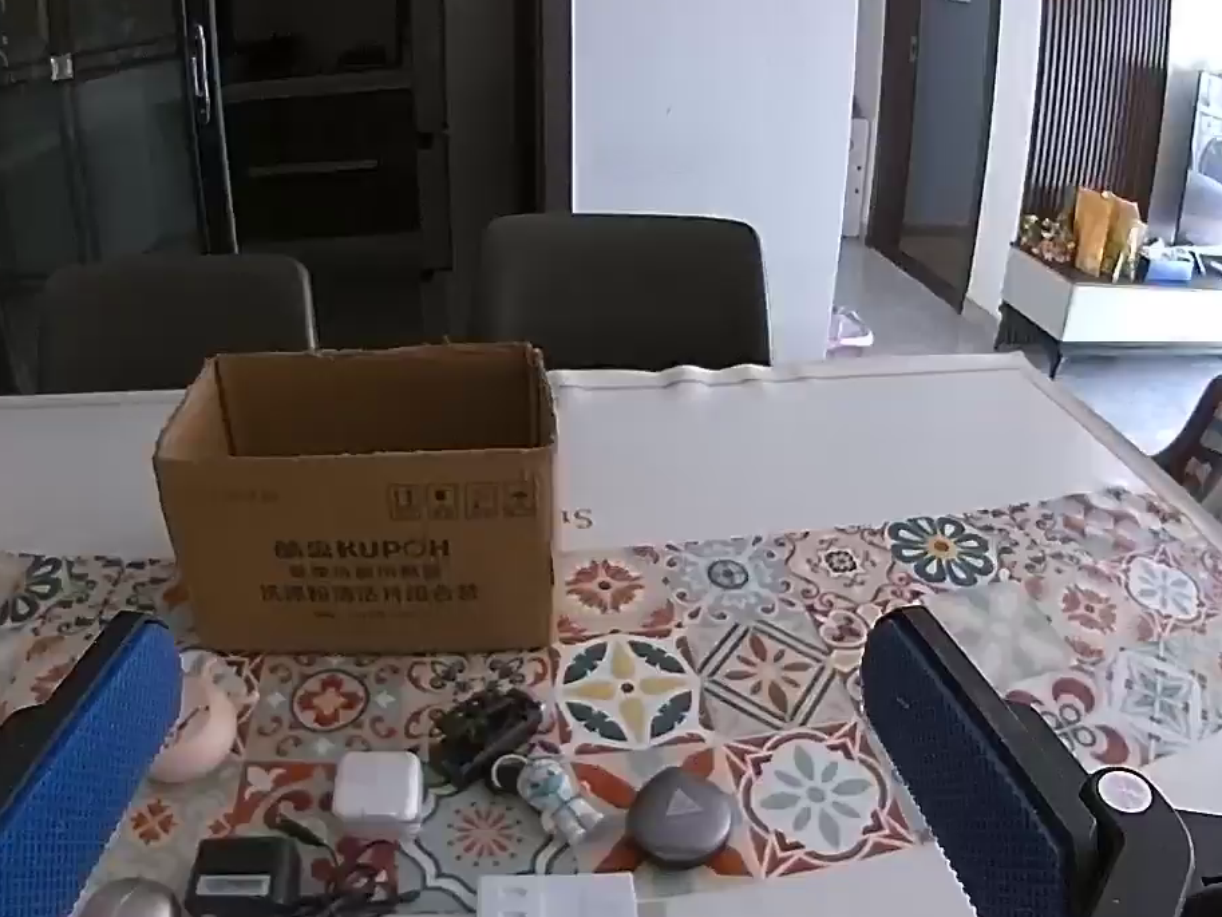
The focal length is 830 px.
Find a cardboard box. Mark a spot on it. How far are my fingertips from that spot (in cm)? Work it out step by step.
Where the fingertips would meet: pixel (525, 607), depth ≈ 12.9 cm
Cardboard box: pixel (345, 499), depth ≈ 44.8 cm
Ahead = object depth − fingertip depth = 44.8 − 12.9 = 31.9 cm
Right of the fingertips ≈ -9.7 cm
Down from the fingertips ≈ 3.0 cm
Straight-line distance = √(ahead² + right² + down²) = √(31.9² + (-9.7)² + 3.0²) = 33.5 cm
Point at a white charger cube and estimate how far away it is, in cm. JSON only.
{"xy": [375, 802], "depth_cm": 37.5}
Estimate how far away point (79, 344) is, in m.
0.90
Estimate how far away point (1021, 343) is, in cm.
259.2
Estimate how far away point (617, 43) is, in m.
1.50
